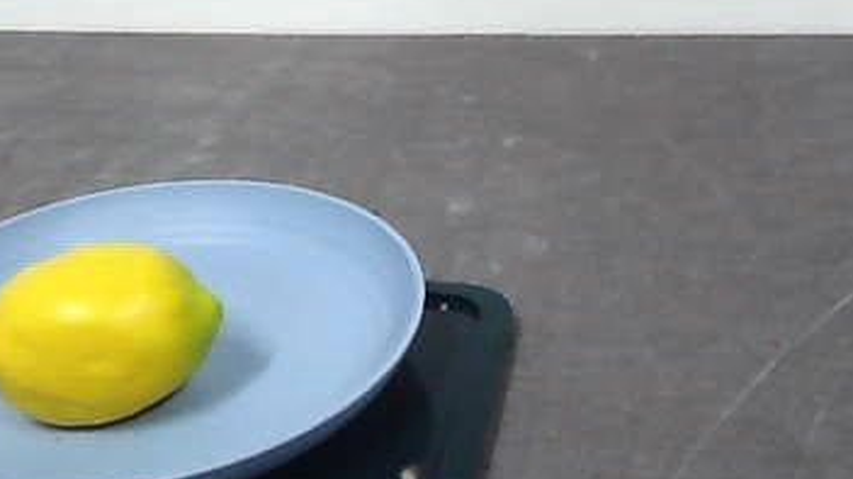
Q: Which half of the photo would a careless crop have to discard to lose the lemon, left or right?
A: left
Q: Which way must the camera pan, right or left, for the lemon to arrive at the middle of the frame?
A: left
